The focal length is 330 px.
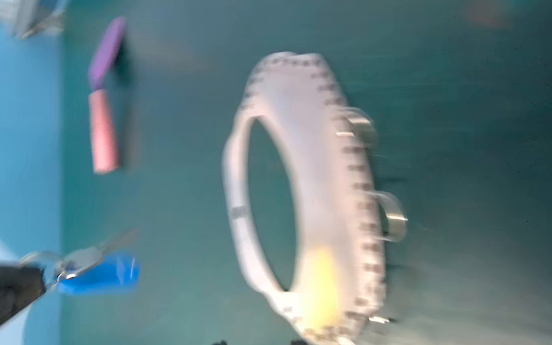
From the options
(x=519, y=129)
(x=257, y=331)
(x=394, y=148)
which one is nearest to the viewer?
(x=519, y=129)

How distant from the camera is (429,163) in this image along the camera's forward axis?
0.509ft

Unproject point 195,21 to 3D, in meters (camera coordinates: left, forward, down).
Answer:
(0.076, 0.305, -0.132)

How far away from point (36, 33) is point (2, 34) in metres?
0.06

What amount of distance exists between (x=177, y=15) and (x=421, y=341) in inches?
12.77

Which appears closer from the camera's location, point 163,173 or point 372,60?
point 372,60

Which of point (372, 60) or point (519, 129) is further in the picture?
point (372, 60)

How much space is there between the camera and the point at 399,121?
16.5 centimetres

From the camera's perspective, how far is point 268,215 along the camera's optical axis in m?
0.23

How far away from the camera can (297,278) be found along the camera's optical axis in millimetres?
209

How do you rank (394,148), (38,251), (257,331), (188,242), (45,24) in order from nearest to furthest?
(394,148)
(257,331)
(188,242)
(38,251)
(45,24)

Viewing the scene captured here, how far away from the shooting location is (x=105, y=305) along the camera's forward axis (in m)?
0.47

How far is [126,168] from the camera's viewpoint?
1.373ft

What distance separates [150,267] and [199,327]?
106mm

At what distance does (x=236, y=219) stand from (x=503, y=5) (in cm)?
19.2

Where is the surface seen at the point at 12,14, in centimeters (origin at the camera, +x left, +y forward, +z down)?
(57.4, 68.3, -32.2)

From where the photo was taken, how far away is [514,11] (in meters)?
0.13

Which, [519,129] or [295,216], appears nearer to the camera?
[519,129]

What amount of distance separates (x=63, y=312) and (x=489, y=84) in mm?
774

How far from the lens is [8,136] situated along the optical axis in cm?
65.9

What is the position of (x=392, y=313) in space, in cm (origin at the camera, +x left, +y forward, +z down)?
(-5.5, 16.6, 6.3)

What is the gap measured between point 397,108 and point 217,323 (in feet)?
0.67

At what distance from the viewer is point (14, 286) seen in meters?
0.16
